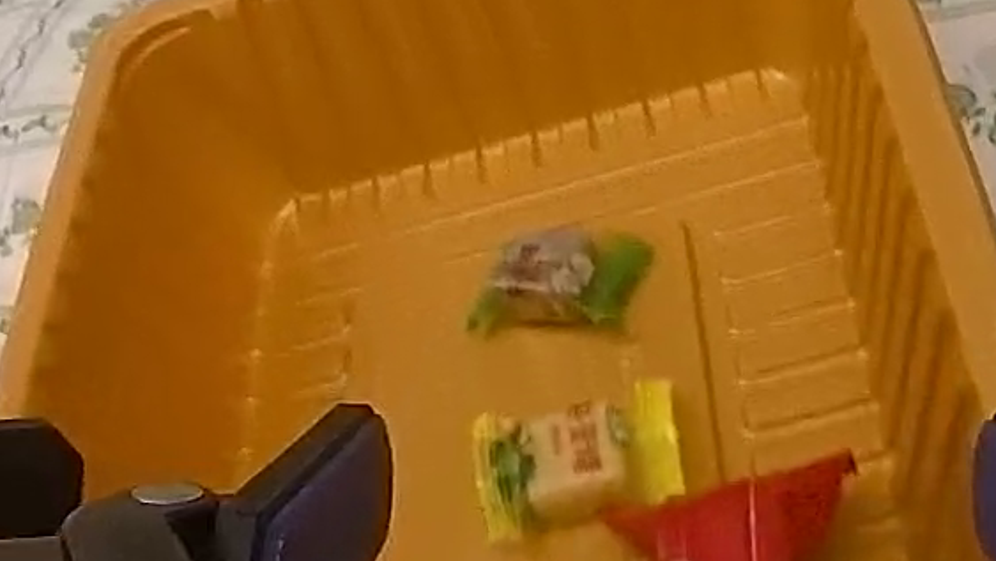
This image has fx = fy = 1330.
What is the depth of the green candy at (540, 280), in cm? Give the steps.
Physical size ≈ 3.8 cm
Edges: (485, 282), (642, 279)
Size in the image = √((642 - 485)² + (282 - 279)²) = 157 px
Distance = focal length · physical size / size in the image = 1330 · 3.8 / 157 = 32.2 cm
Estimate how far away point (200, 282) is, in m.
0.334
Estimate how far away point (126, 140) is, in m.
0.332
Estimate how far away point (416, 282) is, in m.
0.340
